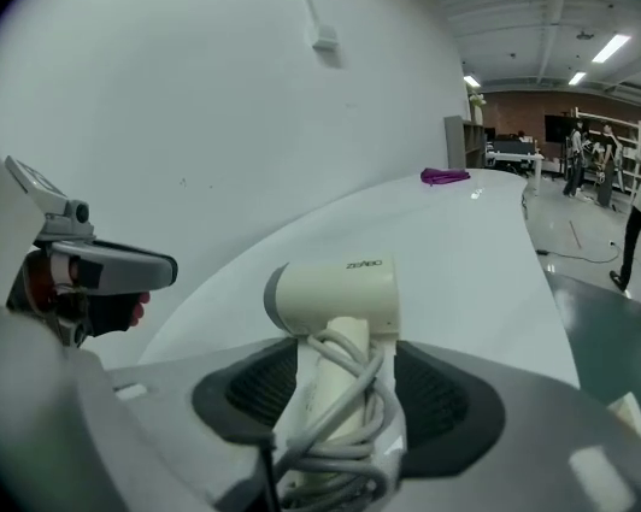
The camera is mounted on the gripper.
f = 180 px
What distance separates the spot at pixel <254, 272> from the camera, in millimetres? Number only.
348

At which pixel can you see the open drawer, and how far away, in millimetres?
not in view

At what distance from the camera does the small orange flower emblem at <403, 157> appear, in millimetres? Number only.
can't see any small orange flower emblem

